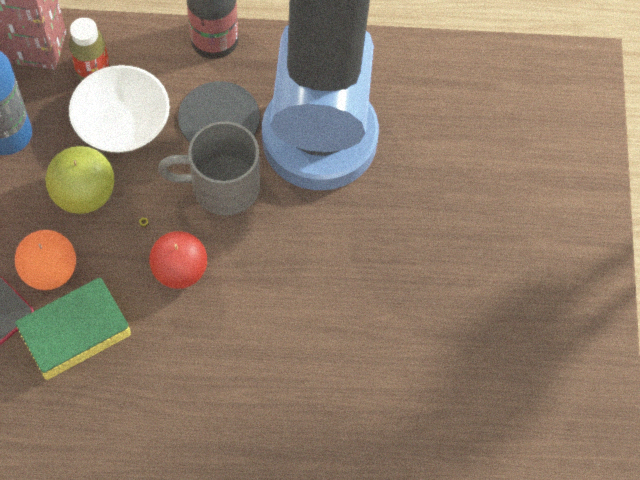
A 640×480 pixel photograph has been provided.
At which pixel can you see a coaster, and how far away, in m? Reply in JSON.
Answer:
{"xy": [217, 108], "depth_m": 1.621}

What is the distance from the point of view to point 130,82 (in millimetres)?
1620

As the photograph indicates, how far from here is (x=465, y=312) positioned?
152.2 cm

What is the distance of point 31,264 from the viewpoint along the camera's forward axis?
57.95 inches

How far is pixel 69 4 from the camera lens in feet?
9.08

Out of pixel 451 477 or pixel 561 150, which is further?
pixel 561 150

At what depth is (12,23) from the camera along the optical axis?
1.56 metres

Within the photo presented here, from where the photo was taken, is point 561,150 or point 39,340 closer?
point 39,340

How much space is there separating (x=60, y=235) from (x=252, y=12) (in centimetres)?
136.2

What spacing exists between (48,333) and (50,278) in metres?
0.06

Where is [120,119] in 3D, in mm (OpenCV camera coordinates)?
(-238, -144, 1612)

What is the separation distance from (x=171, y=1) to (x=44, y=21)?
124.2 centimetres

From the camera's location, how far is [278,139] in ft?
5.15

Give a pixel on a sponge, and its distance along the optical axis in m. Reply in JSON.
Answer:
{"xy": [73, 328], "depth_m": 1.471}

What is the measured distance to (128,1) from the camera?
277.4 cm

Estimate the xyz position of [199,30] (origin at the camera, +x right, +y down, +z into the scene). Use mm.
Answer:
(-143, -249, 1606)

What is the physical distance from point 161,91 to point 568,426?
60.9 cm

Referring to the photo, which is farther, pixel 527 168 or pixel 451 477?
pixel 527 168

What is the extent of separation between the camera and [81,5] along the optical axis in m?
2.77
